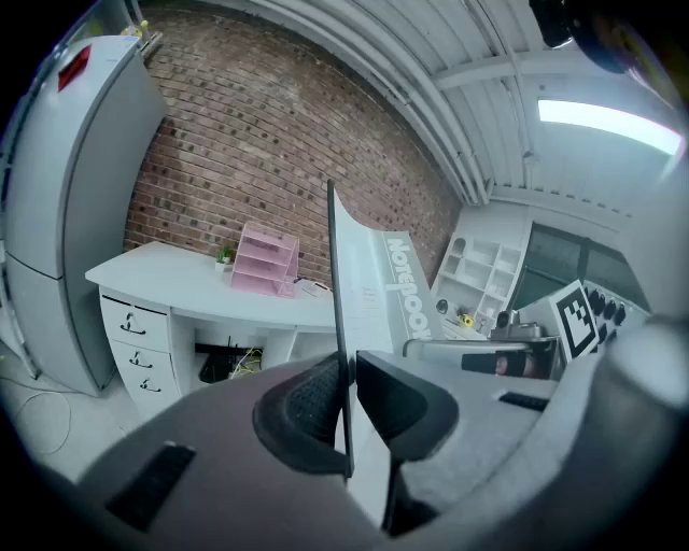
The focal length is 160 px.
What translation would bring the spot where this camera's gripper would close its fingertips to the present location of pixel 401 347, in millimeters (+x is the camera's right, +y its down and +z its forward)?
(44, 17, 32)

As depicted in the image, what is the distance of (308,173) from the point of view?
0.98 meters

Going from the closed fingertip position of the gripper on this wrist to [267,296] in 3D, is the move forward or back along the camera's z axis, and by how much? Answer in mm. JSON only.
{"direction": "forward", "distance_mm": 584}

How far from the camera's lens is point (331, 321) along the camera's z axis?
73.9cm

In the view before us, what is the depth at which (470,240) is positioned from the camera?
190.1 centimetres

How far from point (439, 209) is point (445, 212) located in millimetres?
170

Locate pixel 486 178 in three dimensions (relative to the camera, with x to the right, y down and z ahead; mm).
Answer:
(1961, -1331, 1652)

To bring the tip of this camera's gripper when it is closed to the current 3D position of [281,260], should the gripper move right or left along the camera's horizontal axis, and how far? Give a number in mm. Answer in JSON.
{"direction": "left", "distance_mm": 305}

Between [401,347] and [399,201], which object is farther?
[399,201]

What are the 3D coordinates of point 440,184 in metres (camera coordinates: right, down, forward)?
(1.240, -1.159, 1.791)

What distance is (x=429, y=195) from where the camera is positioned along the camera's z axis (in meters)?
1.72

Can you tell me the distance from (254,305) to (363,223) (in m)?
1.06

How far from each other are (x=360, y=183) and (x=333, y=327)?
110.1cm

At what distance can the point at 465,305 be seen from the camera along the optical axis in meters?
1.82

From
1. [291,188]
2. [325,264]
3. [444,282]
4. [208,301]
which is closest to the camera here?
[208,301]

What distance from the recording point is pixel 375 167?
4.008 feet

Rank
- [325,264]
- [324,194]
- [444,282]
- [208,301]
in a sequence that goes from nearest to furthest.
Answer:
[208,301] < [324,194] < [325,264] < [444,282]

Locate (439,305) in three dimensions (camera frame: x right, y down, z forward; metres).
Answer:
(1.315, 0.452, 2.069)

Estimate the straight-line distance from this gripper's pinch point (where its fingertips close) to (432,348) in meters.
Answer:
0.07

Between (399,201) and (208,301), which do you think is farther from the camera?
(399,201)

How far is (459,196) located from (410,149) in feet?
4.64

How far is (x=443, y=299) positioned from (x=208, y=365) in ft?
8.64

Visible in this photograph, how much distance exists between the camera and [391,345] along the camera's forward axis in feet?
0.46

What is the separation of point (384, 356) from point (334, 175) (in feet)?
4.09

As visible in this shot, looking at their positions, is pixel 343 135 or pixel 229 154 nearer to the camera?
pixel 229 154

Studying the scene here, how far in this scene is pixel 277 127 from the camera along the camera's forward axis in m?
0.76

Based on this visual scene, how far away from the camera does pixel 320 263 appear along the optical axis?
49.31 inches
